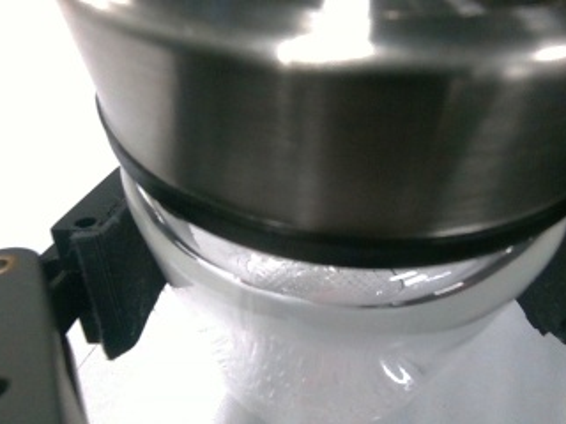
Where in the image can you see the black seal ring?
(317, 241)

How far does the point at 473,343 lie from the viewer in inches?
7.03

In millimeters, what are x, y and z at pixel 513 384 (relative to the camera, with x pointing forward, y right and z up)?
(169, 105, -79)

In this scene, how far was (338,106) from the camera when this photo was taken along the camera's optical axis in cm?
4.4

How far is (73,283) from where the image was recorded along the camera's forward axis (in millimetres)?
76

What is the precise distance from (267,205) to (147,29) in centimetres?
2.7

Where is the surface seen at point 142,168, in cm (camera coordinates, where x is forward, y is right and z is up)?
(6.4, -2.3, 0.7)

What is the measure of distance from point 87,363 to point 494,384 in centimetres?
18.1

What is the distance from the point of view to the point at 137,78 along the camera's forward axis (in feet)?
0.17

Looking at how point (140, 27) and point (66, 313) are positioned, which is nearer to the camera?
point (140, 27)

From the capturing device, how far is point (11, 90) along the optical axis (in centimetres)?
26.4

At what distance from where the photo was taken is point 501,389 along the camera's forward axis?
16.7 cm

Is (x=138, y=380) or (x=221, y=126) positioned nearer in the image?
(x=221, y=126)

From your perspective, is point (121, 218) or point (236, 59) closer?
point (236, 59)

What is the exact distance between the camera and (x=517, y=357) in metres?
0.17

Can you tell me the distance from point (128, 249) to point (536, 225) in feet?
0.25

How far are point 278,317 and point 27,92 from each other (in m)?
0.28

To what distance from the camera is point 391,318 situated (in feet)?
0.21
